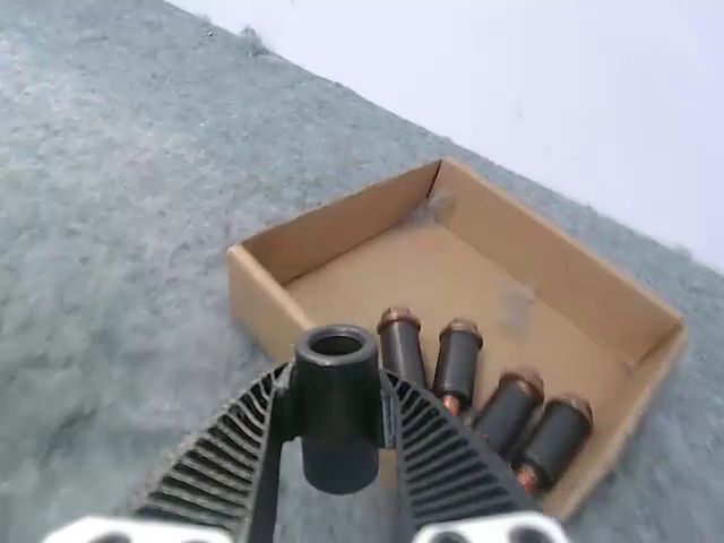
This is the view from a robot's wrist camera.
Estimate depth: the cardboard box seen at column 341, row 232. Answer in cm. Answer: About 27.2 centimeters.
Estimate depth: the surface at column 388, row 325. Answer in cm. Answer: About 23.5 centimeters.
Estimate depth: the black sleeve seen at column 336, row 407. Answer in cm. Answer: About 11.6 centimeters.
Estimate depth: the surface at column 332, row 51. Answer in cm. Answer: About 43.3 centimeters.
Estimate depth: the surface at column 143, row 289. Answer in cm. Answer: About 24.1 centimeters.
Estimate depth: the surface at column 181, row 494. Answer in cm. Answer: About 7.9 centimeters.
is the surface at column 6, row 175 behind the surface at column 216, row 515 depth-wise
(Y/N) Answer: Y.
